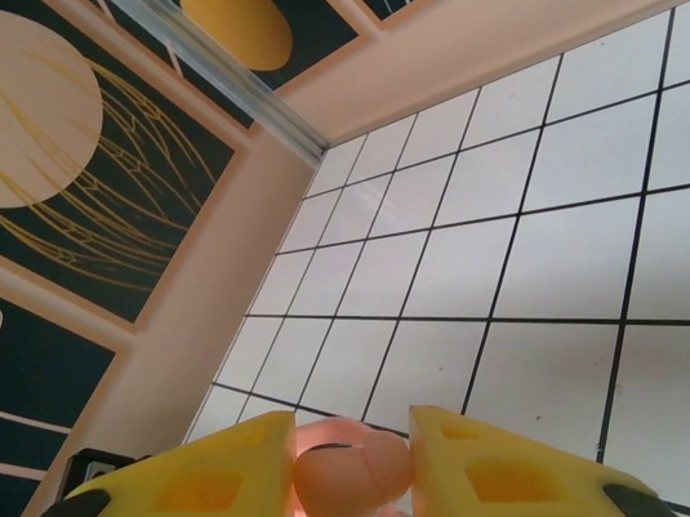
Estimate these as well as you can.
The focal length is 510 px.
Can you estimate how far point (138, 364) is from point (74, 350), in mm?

83 millimetres

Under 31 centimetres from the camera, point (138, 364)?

no

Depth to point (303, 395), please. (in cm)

51.6 centimetres

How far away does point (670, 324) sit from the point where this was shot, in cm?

29.7 centimetres

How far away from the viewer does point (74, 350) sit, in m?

0.645 metres

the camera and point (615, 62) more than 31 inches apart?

no

